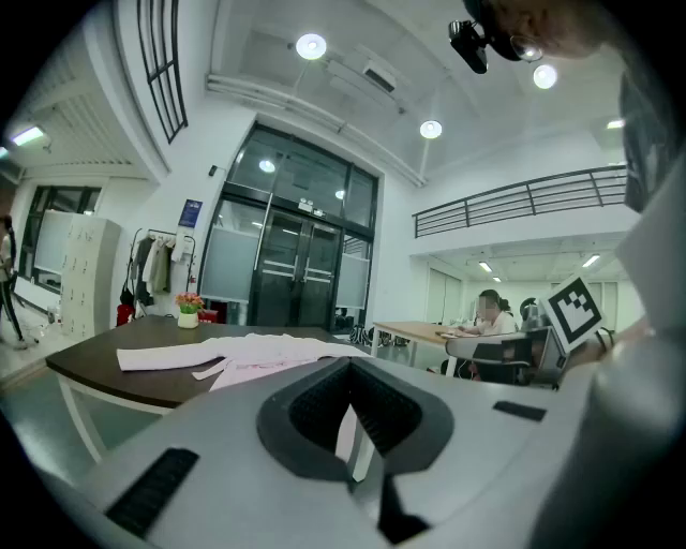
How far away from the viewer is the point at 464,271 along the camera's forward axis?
5.977m

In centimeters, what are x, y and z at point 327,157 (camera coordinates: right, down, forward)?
(-48.3, -305.4, 357.3)

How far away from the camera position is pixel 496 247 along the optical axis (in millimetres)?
2811

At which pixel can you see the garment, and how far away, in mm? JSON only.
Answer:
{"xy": [269, 350], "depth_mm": 632}

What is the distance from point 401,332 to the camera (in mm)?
1535

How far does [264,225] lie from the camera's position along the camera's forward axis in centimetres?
272.6

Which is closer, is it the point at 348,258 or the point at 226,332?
the point at 226,332

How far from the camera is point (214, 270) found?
7.765 ft

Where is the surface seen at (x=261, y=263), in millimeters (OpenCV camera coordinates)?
(-1562, -246, 2762)

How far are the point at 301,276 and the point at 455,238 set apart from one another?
361.1cm

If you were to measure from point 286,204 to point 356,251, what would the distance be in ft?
6.360

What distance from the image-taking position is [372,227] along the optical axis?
4166 mm

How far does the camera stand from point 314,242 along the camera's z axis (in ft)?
10.858

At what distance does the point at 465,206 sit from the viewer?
3287 millimetres

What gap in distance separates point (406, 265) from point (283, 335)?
412.2cm

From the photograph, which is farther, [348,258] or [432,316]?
[432,316]

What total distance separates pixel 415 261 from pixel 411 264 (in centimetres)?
24.4

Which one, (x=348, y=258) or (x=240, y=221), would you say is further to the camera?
(x=348, y=258)
